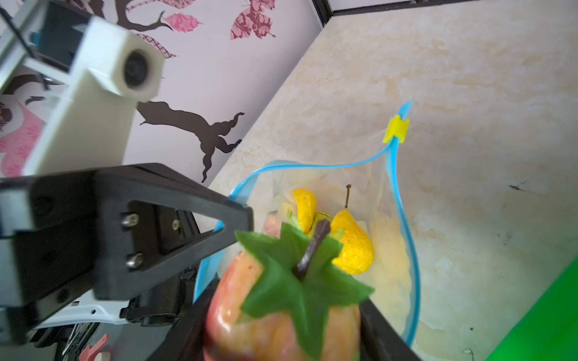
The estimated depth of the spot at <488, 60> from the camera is 31.2 centimetres.
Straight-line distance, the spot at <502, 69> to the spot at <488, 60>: 2.6 centimetres.
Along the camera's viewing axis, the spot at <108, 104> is 11.9 centimetres out.
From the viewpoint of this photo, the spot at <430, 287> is 24.4 centimetres away.
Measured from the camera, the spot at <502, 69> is 29.6 centimetres away.
